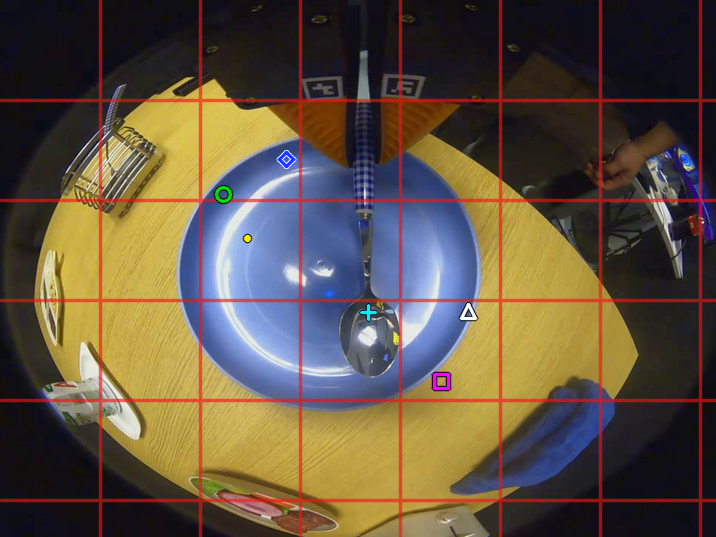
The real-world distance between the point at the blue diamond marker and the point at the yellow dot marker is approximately 7.2 cm.
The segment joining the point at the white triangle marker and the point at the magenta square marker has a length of 7.8 cm.
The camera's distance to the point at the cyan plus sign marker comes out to 14.0 cm.
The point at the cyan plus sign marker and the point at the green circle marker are 14.0 cm apart.
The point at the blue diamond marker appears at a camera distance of 15.9 cm.
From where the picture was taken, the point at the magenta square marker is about 16.6 cm away.
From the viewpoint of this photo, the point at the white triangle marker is 13.6 cm away.
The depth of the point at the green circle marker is 15.3 cm.
